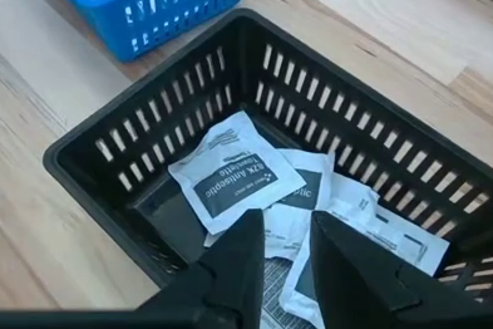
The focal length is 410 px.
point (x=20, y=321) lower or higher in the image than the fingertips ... Lower.
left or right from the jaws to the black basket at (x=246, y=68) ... Left.
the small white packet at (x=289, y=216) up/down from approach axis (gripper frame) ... Down 3.3 cm.
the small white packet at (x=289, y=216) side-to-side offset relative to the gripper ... Right 0.8 cm.
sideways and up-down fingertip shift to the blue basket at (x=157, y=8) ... Left 5.8 cm and up 5.3 cm.
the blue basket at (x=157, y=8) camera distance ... 21.5 cm.
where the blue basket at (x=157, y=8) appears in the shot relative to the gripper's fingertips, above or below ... Above.
